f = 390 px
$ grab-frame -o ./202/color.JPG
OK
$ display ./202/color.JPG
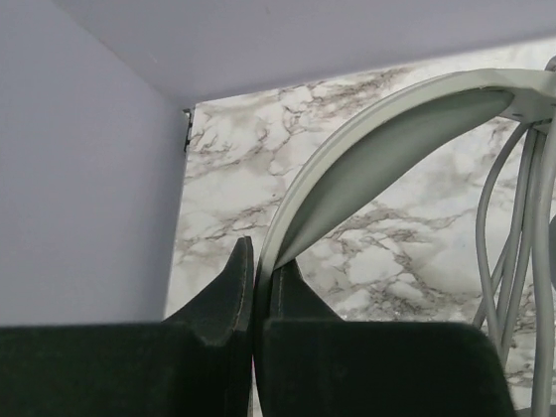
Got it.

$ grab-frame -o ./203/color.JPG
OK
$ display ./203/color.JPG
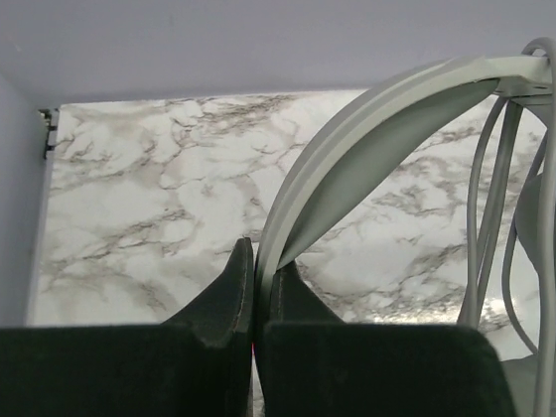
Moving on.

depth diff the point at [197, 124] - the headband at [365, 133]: 0.411 m
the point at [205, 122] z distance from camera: 0.521 m
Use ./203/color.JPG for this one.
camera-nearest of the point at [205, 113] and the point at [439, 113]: The point at [439, 113]
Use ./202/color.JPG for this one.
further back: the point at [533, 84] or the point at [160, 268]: The point at [160, 268]
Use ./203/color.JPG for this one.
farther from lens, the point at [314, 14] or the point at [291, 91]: The point at [291, 91]
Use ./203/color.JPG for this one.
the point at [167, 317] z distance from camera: 0.435 m
